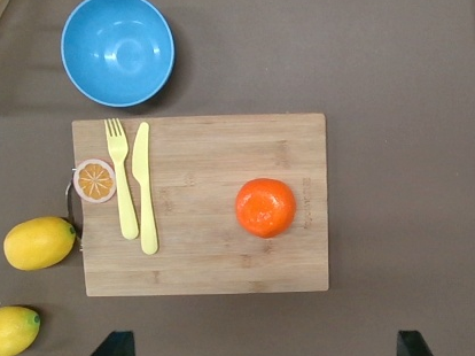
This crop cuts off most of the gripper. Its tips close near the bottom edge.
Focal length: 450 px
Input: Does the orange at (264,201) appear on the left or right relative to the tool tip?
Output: left
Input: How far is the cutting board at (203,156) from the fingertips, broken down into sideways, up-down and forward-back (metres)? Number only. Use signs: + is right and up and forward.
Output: -0.109, +0.046, +0.420
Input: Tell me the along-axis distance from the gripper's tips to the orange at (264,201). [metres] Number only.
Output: 0.360
